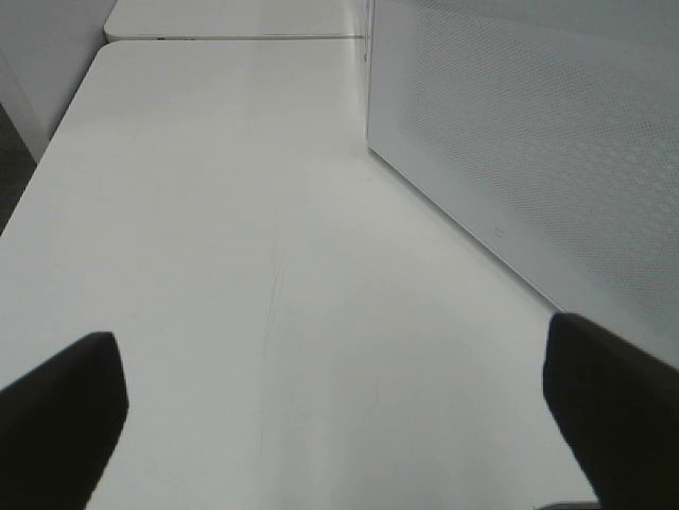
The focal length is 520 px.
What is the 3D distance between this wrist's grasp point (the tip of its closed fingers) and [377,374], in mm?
278

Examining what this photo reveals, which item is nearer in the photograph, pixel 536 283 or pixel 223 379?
pixel 223 379

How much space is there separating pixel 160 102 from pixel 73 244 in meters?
0.22

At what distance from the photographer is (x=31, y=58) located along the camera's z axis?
0.55m

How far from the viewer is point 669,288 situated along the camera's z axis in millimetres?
322

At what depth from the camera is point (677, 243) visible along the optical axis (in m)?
0.30

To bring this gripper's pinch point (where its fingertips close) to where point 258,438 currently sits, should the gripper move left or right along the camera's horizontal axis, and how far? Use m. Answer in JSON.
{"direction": "left", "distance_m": 0.054}

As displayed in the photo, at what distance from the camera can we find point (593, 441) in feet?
0.34

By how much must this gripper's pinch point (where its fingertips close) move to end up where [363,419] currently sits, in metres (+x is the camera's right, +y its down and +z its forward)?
(0.018, 0.098, 0.245)

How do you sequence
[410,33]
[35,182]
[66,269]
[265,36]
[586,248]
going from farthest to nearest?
[265,36]
[35,182]
[66,269]
[410,33]
[586,248]

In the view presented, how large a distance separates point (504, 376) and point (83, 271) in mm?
354

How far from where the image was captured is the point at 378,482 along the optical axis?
33.8 centimetres

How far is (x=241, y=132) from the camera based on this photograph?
1.898ft

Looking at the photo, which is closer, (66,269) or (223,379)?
(223,379)

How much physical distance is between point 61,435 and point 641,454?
0.333 ft

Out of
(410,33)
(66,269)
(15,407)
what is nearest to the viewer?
(15,407)

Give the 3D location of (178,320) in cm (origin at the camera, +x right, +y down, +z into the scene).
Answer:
(-12.7, 7.0, 41.9)

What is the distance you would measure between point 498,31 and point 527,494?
0.30 metres

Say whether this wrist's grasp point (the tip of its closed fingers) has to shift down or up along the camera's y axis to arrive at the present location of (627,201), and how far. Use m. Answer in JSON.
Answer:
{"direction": "up", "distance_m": 0.050}

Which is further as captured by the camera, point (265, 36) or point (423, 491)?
point (265, 36)

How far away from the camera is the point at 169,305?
1.406 feet

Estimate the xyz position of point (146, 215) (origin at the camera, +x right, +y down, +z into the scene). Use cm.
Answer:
(-18.0, -1.6, 49.6)

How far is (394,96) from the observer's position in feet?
1.55

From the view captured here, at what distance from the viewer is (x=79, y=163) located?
1.792ft

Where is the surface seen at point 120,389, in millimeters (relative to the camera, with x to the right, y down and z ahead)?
(-49, 36, 120)

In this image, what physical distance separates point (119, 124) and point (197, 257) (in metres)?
0.23

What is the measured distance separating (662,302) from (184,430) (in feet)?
1.06
